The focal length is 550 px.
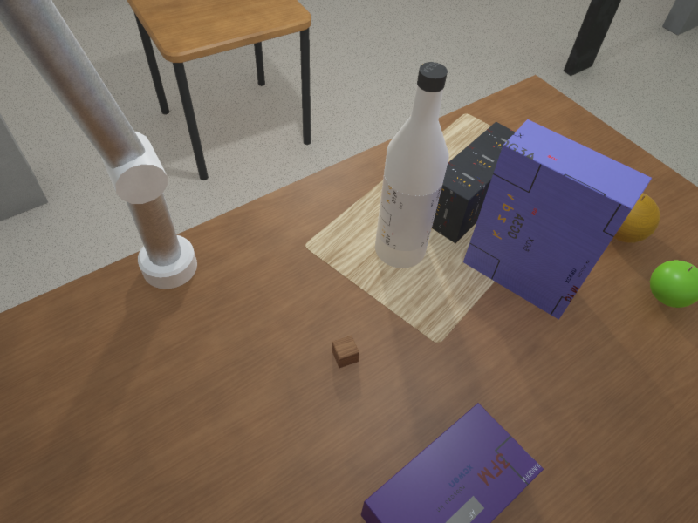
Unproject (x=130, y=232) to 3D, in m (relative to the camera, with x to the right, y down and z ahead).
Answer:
(-0.658, -0.088, 1.666)

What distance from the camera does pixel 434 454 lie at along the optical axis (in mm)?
582

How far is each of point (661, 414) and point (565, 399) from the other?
0.385 feet

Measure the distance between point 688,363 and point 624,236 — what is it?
0.197 m

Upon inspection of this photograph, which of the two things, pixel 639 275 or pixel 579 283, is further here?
pixel 639 275

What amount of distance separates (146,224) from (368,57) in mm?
1813

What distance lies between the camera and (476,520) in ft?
1.786

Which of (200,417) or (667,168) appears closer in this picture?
(200,417)

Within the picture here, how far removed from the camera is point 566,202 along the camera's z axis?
628 mm

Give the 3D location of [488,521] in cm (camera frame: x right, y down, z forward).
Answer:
(13.7, 25.6, 54.4)

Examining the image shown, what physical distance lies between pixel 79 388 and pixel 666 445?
0.707 metres

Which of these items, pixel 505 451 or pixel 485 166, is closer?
pixel 505 451

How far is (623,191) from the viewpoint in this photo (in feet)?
1.955

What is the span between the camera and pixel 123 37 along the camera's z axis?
2.286 metres

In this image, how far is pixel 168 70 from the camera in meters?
2.165

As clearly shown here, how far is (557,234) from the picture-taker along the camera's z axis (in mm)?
665

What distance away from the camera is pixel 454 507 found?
551 millimetres
